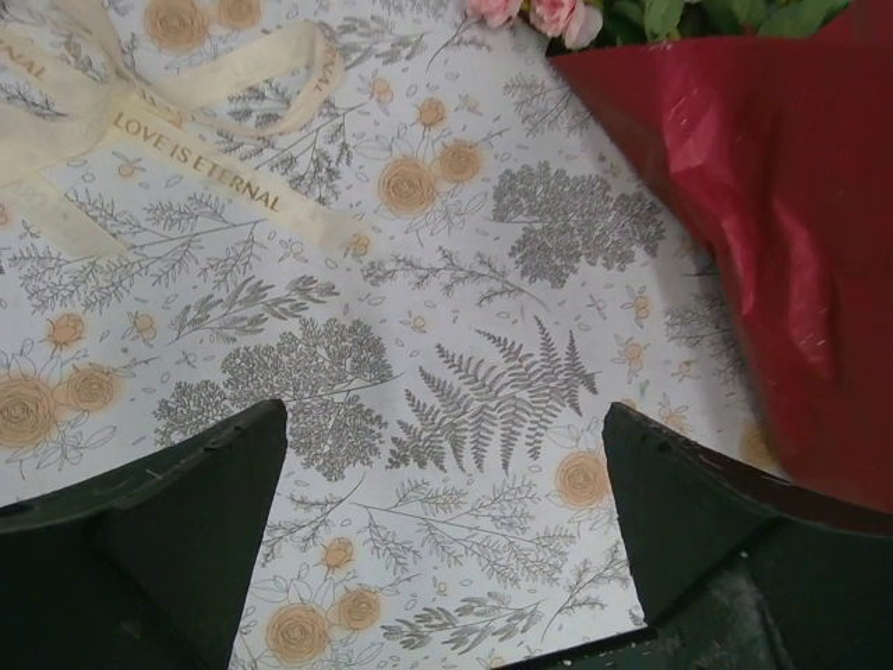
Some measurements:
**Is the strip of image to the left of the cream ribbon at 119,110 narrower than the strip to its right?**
yes

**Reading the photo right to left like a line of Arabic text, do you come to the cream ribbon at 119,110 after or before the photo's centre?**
after

